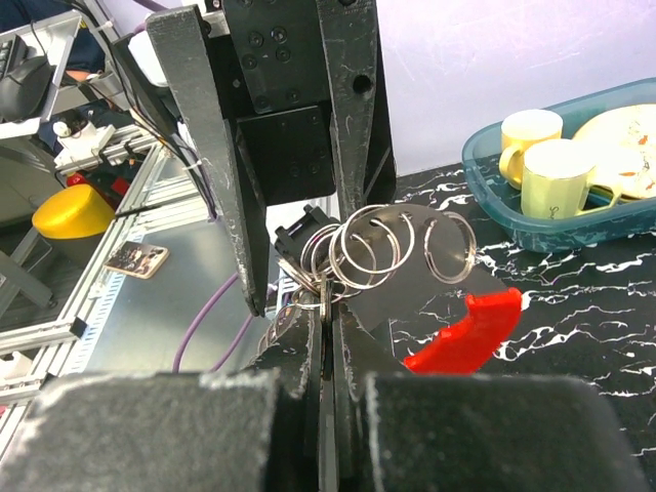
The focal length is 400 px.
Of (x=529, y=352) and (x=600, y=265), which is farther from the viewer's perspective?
(x=600, y=265)

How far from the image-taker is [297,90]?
18.0 cm

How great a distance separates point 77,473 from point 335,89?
14.9 cm

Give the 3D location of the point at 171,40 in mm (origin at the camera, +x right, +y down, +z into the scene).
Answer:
(-61, -80, 152)

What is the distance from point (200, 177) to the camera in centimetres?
77.3

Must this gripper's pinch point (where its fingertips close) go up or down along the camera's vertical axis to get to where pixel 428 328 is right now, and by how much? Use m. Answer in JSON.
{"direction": "down", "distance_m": 0.083}

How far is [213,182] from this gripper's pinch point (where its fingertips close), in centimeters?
6.5

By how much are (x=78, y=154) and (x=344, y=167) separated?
4.452ft

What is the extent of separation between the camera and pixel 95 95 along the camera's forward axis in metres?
0.682

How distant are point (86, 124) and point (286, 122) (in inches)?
53.60

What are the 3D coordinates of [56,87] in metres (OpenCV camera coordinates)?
(-0.377, -0.223, 0.544)

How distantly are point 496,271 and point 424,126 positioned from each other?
335mm

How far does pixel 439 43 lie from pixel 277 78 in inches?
22.66

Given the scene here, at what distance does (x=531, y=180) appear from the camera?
509mm

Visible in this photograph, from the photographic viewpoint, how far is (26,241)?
2256mm

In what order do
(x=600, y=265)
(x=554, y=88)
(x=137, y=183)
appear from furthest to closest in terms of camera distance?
(x=137, y=183) > (x=554, y=88) > (x=600, y=265)

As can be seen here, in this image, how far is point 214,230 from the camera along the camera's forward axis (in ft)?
2.642

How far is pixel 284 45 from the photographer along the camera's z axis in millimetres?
168

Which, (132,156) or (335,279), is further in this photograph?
(132,156)

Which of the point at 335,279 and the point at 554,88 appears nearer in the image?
the point at 335,279

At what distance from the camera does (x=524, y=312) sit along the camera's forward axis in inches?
19.76

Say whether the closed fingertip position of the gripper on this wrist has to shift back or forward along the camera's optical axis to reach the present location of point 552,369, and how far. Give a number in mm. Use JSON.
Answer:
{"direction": "forward", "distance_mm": 296}

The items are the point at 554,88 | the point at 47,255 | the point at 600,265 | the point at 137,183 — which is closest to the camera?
the point at 600,265

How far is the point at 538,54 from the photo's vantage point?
0.658m

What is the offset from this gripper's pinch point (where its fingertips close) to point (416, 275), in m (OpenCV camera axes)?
(0.034, -0.010, 0.005)

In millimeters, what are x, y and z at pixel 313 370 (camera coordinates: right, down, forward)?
(-4, 25, 85)

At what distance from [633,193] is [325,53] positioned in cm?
55.4
